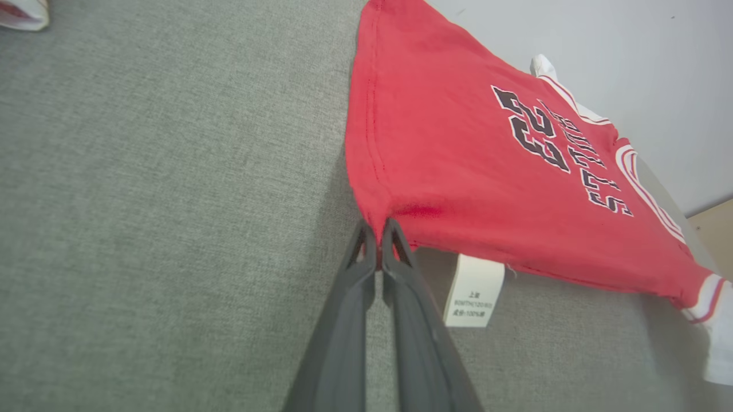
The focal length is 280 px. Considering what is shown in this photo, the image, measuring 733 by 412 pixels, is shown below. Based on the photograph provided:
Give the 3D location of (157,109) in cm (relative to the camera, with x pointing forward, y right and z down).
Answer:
(12.1, -9.1, -4.0)

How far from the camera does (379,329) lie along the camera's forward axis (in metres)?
0.121

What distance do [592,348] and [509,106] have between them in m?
0.200

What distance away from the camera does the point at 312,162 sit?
5.53 inches

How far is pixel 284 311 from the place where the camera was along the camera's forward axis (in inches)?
4.29

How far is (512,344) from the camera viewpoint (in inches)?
5.66

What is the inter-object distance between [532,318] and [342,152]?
0.145m

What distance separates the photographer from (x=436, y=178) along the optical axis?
0.497ft

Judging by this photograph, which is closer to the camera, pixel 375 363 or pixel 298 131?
pixel 375 363

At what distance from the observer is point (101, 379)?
0.263ft

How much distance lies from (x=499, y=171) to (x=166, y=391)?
8.05 inches

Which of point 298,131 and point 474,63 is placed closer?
point 298,131

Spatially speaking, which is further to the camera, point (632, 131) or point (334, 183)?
point (632, 131)

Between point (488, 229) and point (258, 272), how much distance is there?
0.115 metres

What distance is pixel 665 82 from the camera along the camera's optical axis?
0.597 metres

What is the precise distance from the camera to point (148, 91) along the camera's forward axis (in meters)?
0.123

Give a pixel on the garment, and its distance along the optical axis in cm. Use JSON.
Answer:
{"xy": [458, 166], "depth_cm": 17.1}

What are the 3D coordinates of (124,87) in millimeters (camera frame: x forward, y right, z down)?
(119, -106, -49)
